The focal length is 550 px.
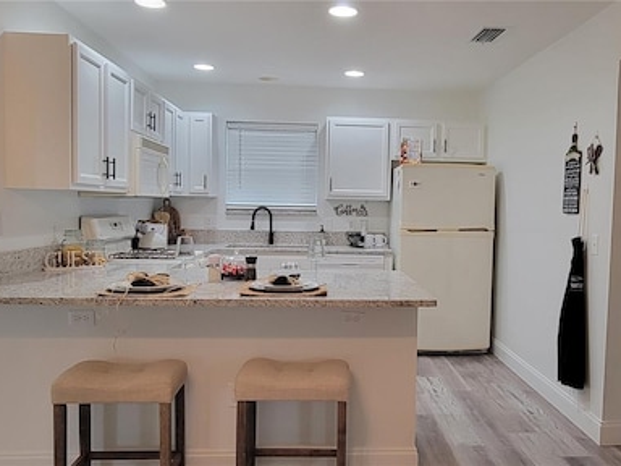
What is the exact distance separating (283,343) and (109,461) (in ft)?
3.24

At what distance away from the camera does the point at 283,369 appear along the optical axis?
7.88 ft

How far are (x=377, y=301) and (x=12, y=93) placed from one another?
211 centimetres

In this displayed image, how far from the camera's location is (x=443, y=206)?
185 inches

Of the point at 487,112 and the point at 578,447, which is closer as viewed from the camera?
the point at 578,447

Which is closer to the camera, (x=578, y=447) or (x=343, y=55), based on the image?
(x=578, y=447)

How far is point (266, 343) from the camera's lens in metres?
2.64

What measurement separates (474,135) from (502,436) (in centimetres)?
298

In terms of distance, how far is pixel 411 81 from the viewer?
16.2 feet

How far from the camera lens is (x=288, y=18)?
3.38 meters

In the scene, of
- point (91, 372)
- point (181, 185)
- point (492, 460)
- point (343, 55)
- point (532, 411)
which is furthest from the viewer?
point (181, 185)

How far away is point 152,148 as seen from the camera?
4.19m

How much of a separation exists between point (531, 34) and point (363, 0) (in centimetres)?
123

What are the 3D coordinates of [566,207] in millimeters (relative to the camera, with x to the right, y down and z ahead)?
(1651, -162, 3403)

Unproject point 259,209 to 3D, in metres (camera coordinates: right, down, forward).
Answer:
(-0.50, -0.24, 5.65)

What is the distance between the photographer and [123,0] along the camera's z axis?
3217mm

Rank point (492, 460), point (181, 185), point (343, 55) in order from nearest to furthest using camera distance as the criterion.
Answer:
point (492, 460) → point (343, 55) → point (181, 185)

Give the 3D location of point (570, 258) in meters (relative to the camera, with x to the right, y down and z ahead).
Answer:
(1.65, 0.16, 3.35)

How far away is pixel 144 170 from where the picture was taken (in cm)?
391

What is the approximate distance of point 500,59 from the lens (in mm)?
4085

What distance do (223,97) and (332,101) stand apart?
3.47 ft

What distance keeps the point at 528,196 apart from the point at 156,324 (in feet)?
9.43

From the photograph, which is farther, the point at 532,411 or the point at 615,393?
the point at 532,411
